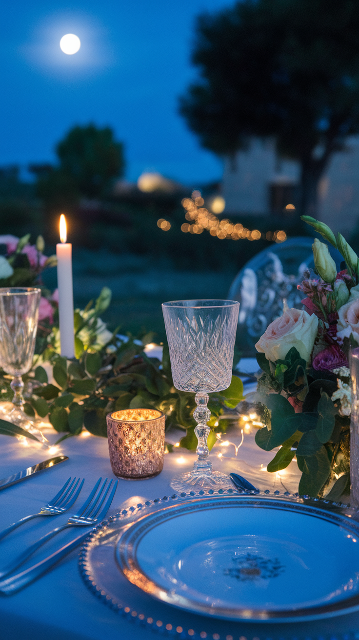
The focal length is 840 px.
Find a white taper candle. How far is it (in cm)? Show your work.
Pixel: (65, 292)
Edges: (63, 214), (68, 356)
Size in pixels = sqrt((68 - 63)**2 + (356 - 214)**2) = 142 px
Physical size ~ 18.2 cm
Depth = focal length * physical size / size in pixels = 840 * 18.2 / 142 = 107.7 cm
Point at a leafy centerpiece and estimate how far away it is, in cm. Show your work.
Pixel: (313, 373)
Edges: (301, 494), (326, 225)
Size in pixels = sqrt((326 - 301)**2 + (494 - 225)**2) = 270 px
Physical size ~ 25.9 cm
Depth = focal length * physical size / size in pixels = 840 * 25.9 / 270 = 80.6 cm
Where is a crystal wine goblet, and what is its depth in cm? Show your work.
Pixel: (201, 370)
Edges: (201, 300), (201, 488)
Size in pixels = 488 - 300 = 188 px
Physical size ~ 19.9 cm
Depth = focal length * physical size / size in pixels = 840 * 19.9 / 188 = 88.9 cm
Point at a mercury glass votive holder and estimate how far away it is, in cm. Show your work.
Pixel: (136, 443)
Edges: (135, 479), (136, 409)
Size in pixels = sqrt((136 - 135)**2 + (479 - 409)**2) = 70 px
Physical size ~ 7.2 cm
Depth = focal length * physical size / size in pixels = 840 * 7.2 / 70 = 86.4 cm
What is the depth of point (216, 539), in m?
0.722
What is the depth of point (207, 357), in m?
0.885
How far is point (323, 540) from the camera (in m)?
0.710
